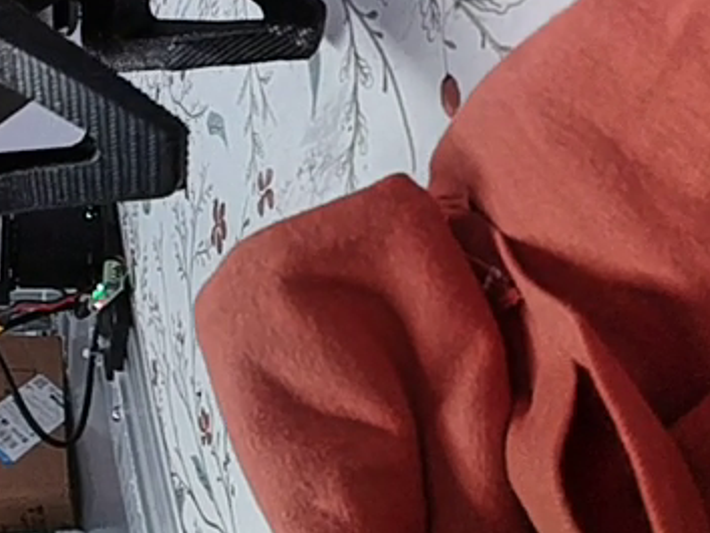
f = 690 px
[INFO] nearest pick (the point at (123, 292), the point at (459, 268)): The point at (459, 268).
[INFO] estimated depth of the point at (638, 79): 6 cm.
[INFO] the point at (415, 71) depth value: 13 cm.
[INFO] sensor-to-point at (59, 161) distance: 11 cm.
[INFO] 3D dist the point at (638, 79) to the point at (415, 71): 7 cm.
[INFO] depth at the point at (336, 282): 9 cm.
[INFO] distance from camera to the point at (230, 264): 10 cm.
